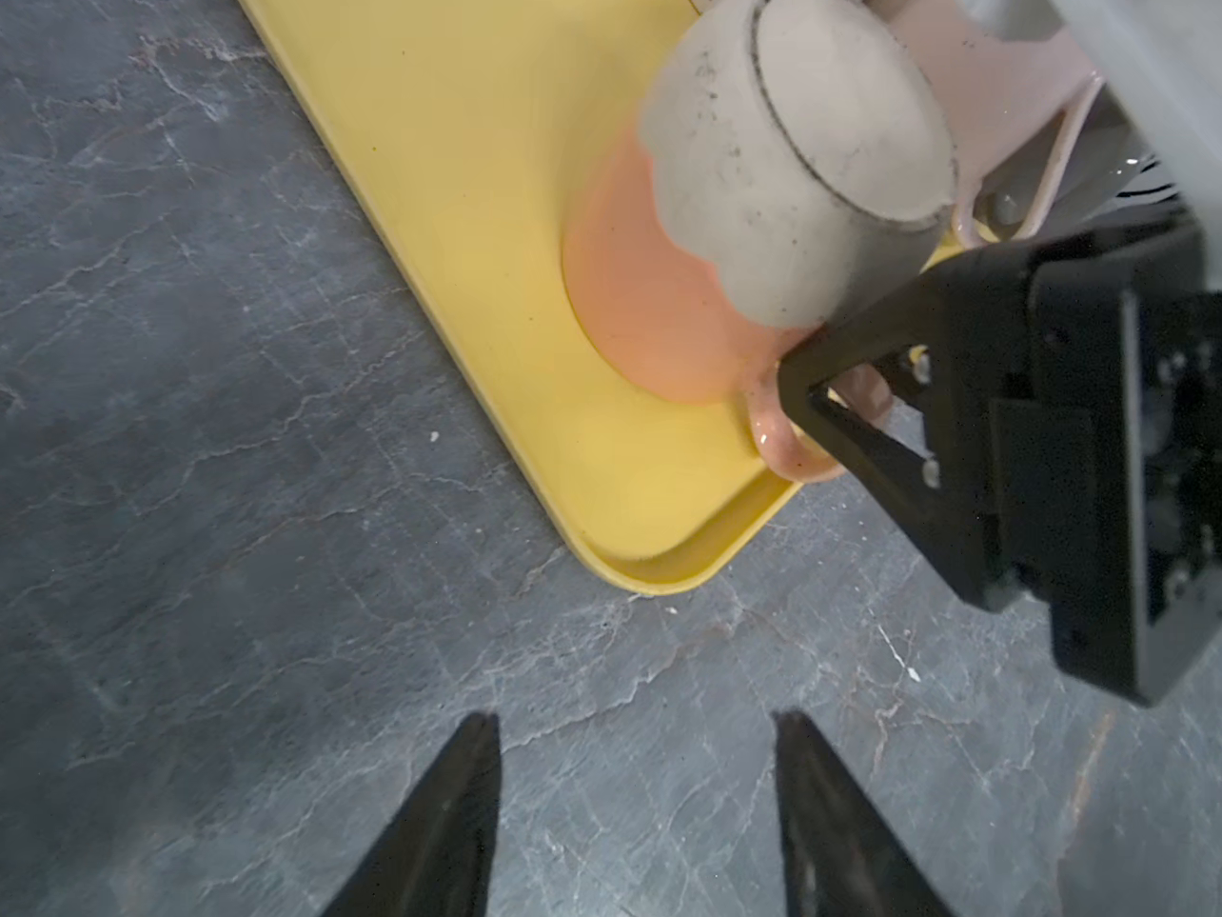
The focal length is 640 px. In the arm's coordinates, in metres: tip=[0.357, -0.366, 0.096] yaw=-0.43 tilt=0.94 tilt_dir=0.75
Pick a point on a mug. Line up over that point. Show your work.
Mug: at (762, 208)
Going straight down, the gripper lands at: (474, 703)
Gap right in the image ≈ 0.036 m
Gap up in the image ≈ 0.101 m
Image right, in the arm's axes = (cos(yaw), sin(yaw)) = (cos(-0.43), sin(-0.43)) = (0.909, -0.417)
Image up, in the arm's axes = (-sin(yaw), cos(yaw)) = (0.417, 0.909)
Move = gap right × image right + gap up × image up = 0.036 × (0.909, -0.417) + 0.101 × (0.417, 0.909) = (0.075, 0.077) m
New position = tip + move = (0.357, -0.366) + (0.075, 0.077) = (0.432, -0.289) m
Distance to move = √(0.075² + 0.077²) = 0.107 m
Lined up before moving (within 0.02 m)? 0.107 ≥ 0.02, so no
